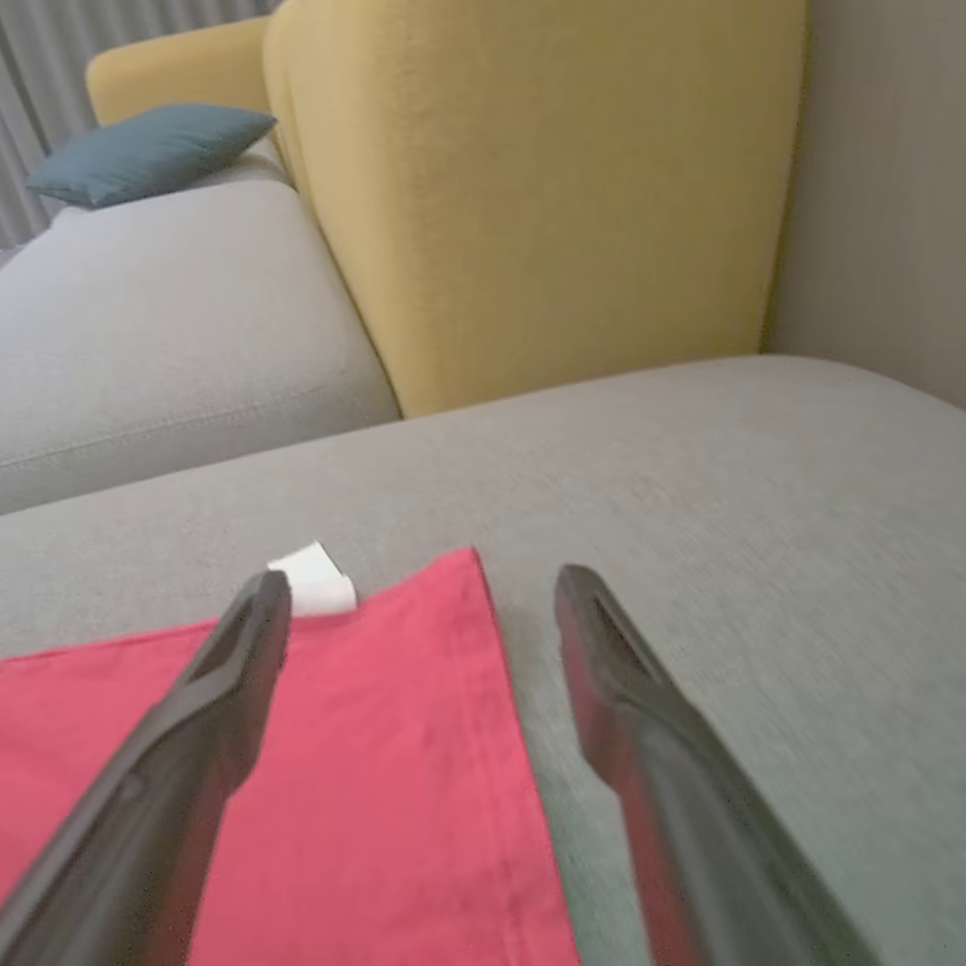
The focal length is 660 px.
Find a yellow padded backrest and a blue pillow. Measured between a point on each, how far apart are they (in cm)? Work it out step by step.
Yellow padded backrest: pixel (540, 145), depth ≈ 42.7 cm
Blue pillow: pixel (128, 163), depth ≈ 139.0 cm
Difference across the image ≈ 87.7 cm
Depth difference = 139.0 - 42.7 = 96.3 cm
Distance = √(difference across the image² + depth difference²) = √(87.7² + 96.3²) = 130.2 cm
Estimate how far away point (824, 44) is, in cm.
43.6
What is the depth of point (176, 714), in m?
0.080
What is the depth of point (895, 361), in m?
0.457
